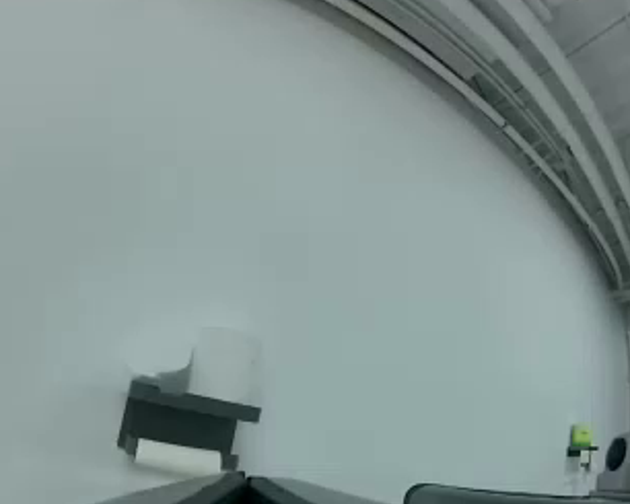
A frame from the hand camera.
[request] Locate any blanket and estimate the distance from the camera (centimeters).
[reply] I'd need a view that shows the blanket, and this one doesn't.
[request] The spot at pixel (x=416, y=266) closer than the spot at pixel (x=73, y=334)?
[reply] No.
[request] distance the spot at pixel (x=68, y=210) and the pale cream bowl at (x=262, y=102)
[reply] I'd need a view that shows the pale cream bowl, and this one doesn't.
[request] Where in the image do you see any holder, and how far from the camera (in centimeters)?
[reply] (x=186, y=420), 37.7 centimeters
